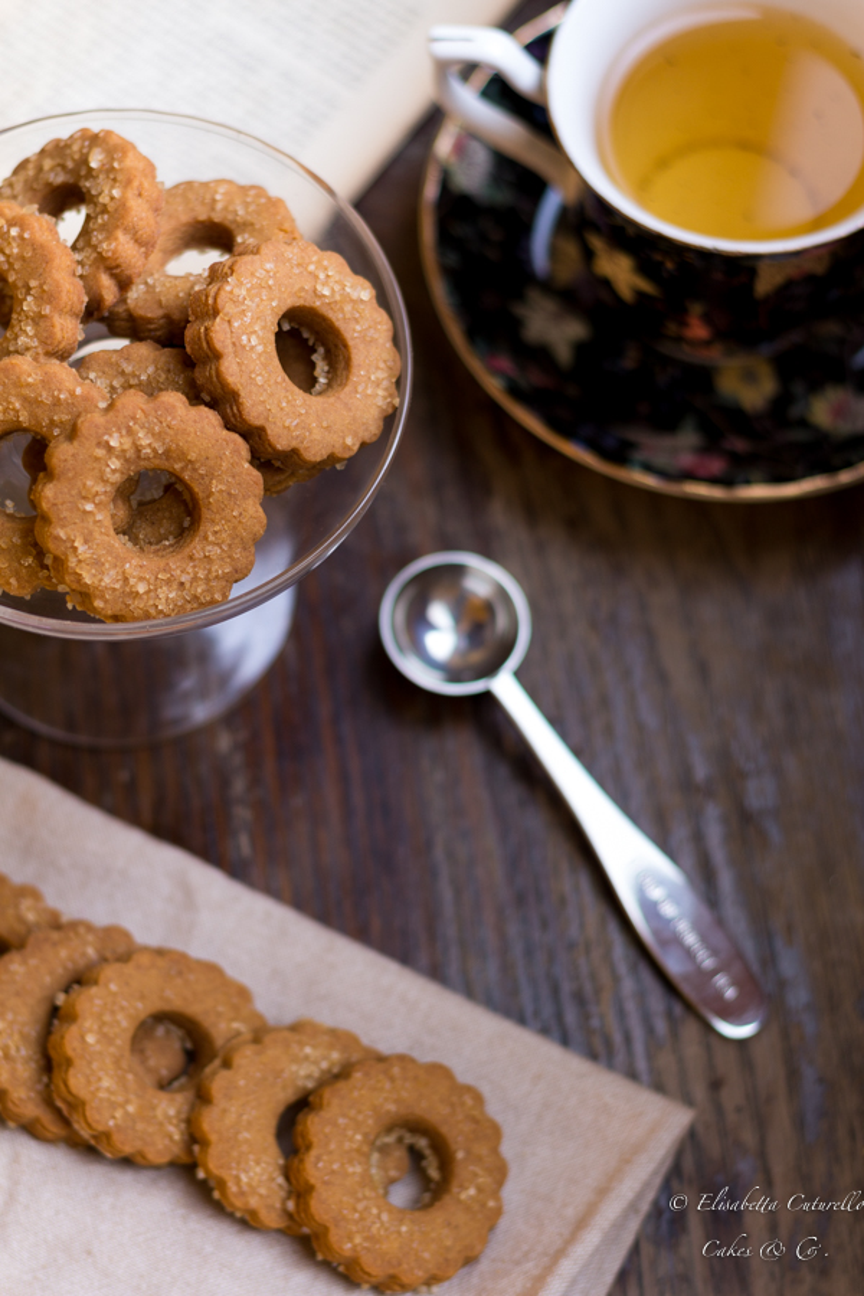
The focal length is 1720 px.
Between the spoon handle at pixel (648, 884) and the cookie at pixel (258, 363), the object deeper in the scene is the spoon handle.
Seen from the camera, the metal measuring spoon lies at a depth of 0.467 meters.
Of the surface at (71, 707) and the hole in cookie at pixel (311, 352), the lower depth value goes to the hole in cookie at pixel (311, 352).
